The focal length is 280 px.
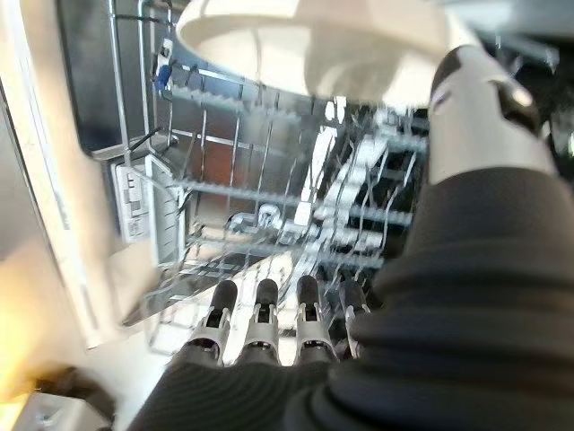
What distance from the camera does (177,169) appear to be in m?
0.313

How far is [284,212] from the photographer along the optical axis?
1.229ft

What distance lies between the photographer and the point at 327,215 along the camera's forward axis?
1.235ft

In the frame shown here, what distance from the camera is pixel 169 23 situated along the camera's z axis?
24.4 centimetres

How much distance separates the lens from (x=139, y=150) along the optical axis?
0.296 m

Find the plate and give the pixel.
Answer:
[314, 46]
